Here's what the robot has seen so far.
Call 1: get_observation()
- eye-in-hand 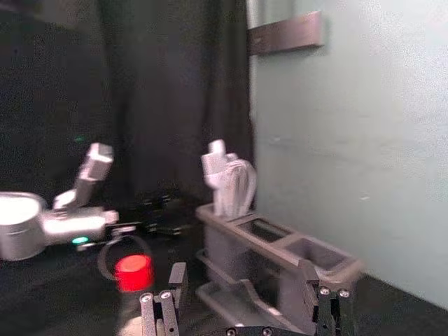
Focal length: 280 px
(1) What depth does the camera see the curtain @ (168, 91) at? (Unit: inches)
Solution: 35.8
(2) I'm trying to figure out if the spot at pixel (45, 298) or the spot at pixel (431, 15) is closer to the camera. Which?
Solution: spot at pixel (45, 298)
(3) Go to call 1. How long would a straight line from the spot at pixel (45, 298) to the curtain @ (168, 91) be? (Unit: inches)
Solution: 26.4
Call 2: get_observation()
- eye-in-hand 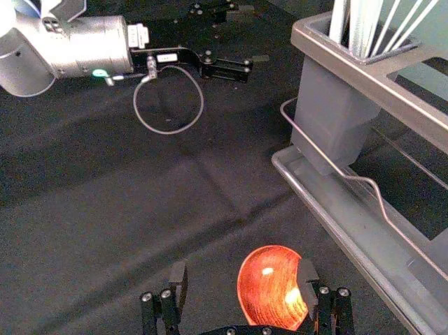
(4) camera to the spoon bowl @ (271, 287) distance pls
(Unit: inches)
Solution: 9.1
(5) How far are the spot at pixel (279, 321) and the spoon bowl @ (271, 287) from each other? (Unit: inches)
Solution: 1.0
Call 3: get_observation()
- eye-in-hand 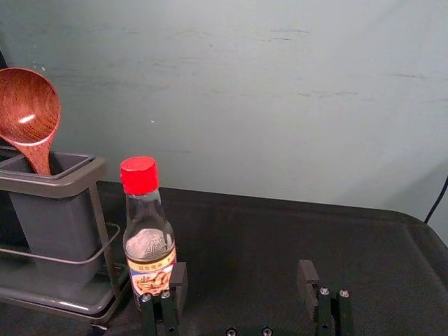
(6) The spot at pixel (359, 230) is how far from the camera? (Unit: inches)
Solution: 17.3
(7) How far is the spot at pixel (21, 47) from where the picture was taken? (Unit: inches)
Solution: 31.1
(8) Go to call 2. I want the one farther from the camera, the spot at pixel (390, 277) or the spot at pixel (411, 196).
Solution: spot at pixel (411, 196)
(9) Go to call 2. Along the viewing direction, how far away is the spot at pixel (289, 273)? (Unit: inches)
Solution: 9.1
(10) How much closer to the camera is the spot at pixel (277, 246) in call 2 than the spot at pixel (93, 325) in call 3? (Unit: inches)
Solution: 2.1
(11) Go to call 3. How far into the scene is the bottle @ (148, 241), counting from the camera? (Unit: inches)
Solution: 9.9
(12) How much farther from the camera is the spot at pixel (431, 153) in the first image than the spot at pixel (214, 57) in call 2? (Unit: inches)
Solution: 15.4
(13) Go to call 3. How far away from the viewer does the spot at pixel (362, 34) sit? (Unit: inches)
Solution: 24.8
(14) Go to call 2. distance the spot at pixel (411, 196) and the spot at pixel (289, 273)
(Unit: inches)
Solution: 7.0
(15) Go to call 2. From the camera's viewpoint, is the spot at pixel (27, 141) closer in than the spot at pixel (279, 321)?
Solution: no
